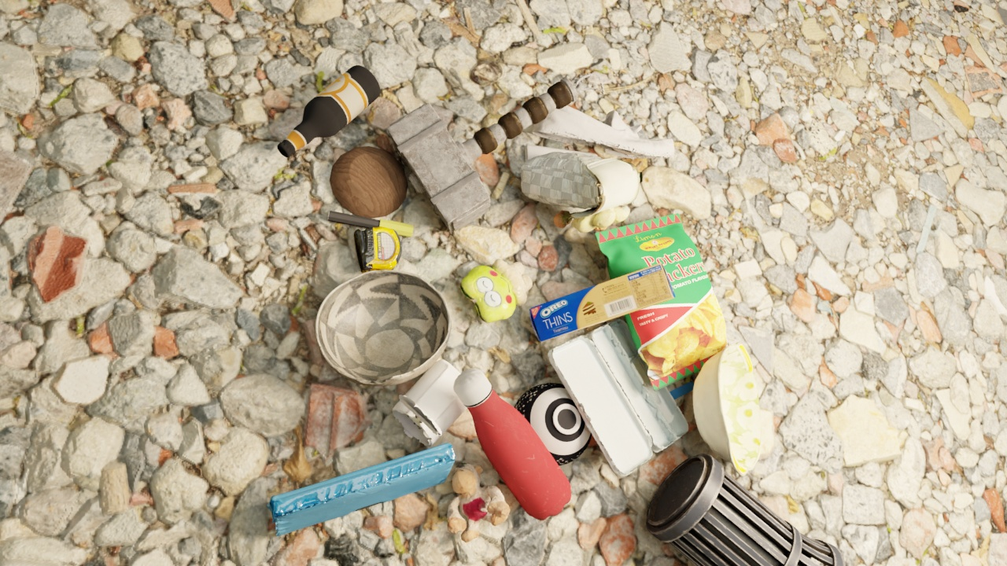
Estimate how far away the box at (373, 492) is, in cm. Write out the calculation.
Endpoints: (271, 516), (455, 460)
Physical size ≈ 24.3 cm
Size in pixels = √((455 − 271)² + (516 − 460)²) = 192 px
Focal length ≈ 720 px
Depth = focal length × physical size / size in pixels = 720 × 24.3 / 192 = 91.1 cm
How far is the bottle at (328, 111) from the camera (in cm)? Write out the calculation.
Endpoints: (280, 153), (373, 74)
Physical size ≈ 18.0 cm
Size in pixels = √((373 − 280)² + (153 − 74)²) = 122 px
Depth = focal length × physical size / size in pixels = 720 × 18.0 / 122 = 106.2 cm
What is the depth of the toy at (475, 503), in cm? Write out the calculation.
Endpoints: (469, 464), (469, 542)
Physical size ≈ 10.4 cm
Size in pixels = 542 − 464 = 78 px
Depth = focal length × physical size / size in pixels = 720 × 10.4 / 78 = 96.0 cm
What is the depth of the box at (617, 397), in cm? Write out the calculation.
Endpoints: (580, 335), (651, 458)
Physical size ≈ 21.0 cm
Size in pixels = √((651 − 580)² + (458 − 335)²) = 142 px
Depth = focal length × physical size / size in pixels = 720 × 21.0 / 142 = 106.5 cm
